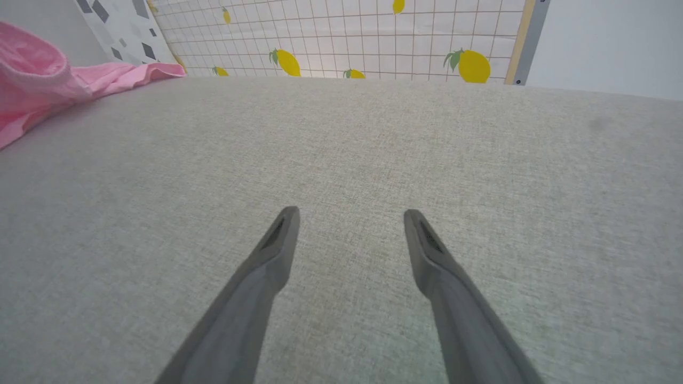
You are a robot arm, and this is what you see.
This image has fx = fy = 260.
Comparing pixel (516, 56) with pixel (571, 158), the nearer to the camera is pixel (571, 158).
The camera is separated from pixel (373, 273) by 0.12 m.
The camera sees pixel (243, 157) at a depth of 0.19 m.
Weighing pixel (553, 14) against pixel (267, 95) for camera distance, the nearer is pixel (267, 95).
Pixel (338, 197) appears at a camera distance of 0.15 m.
